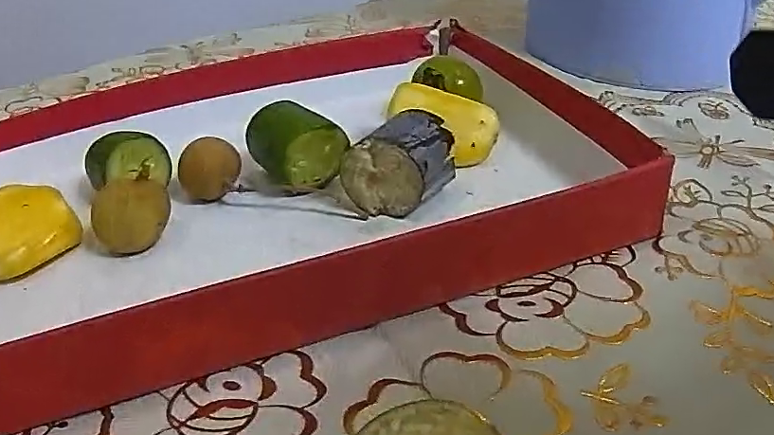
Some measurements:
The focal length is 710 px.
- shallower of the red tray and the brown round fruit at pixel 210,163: the red tray
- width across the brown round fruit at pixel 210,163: 27 mm
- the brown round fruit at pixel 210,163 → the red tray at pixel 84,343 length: 119 mm
